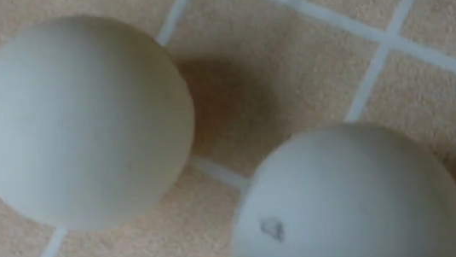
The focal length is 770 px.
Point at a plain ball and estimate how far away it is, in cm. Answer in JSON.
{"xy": [79, 121], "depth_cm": 13.0}
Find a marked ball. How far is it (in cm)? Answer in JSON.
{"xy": [352, 242], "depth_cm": 11.2}
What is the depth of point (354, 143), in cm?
12.1
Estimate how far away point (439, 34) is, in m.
0.158
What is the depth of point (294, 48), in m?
0.164
